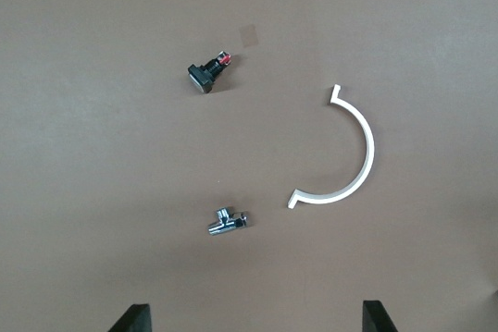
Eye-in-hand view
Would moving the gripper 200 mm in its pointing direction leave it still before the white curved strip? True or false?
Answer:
True.
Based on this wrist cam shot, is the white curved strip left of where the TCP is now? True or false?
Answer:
False.
